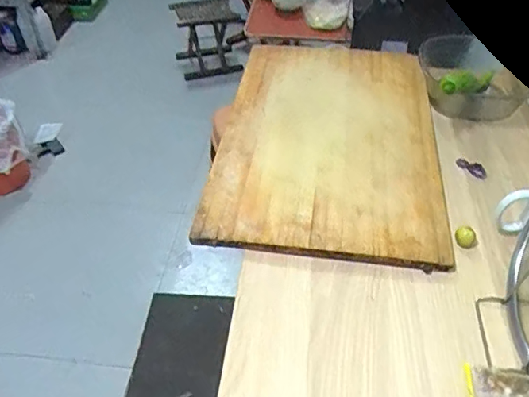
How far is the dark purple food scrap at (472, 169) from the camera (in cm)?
81.4
